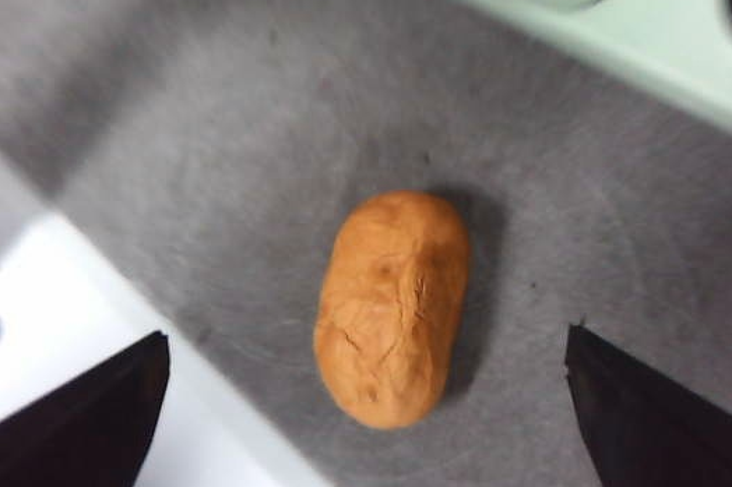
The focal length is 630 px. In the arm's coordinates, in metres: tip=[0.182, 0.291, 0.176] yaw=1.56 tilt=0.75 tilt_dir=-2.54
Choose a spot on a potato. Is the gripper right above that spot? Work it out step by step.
Potato: pixel (393, 306)
Where the gripper would land: (542, 347)
Gap right in the image ~ -0.043 m
Gap up in the image ~ 0.014 m
Image right, in the arm's axes = (cos(yaw), sin(yaw)) = (cos(1.56), sin(1.56)) = (0.011, 1.000)
Image up, in the arm's axes = (-sin(yaw), cos(yaw)) = (-1.000, 0.011)
Move = gap right * image right + gap up * image up = -0.043 * (0.011, 1.000) + 0.014 * (-1.000, 0.011) = (-0.014, -0.043) m
New position = tip + move = (0.182, 0.291) + (-0.014, -0.043) = (0.168, 0.248) m
Length of the move = sqrt((-0.014)**2 + (-0.043)**2) = 0.045 m
Lined up (within 0.02 m)? 0.045 >= 0.02, so no
